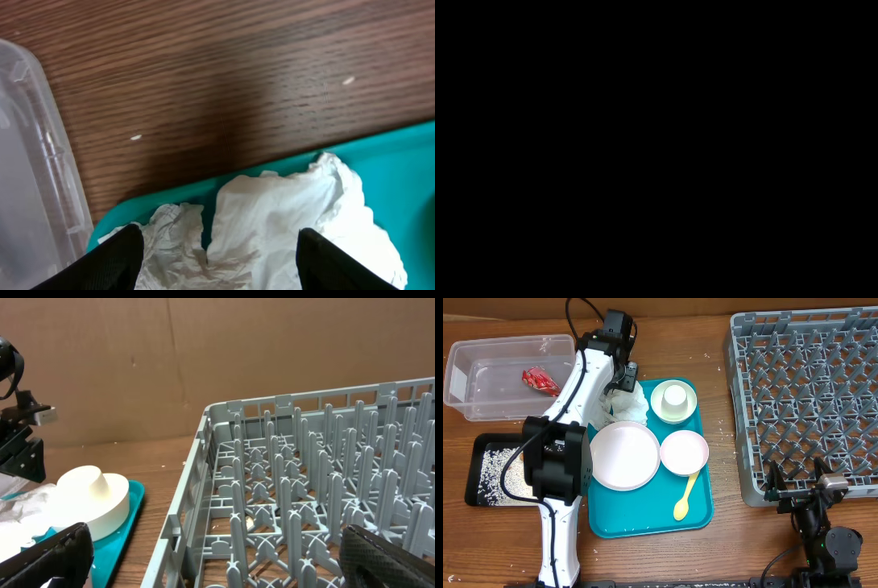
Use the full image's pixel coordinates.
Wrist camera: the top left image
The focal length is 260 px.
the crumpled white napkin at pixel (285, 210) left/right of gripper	Right
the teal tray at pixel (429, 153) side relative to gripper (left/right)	Right
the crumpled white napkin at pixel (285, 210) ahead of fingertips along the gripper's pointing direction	2.6cm
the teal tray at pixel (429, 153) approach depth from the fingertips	4.5cm
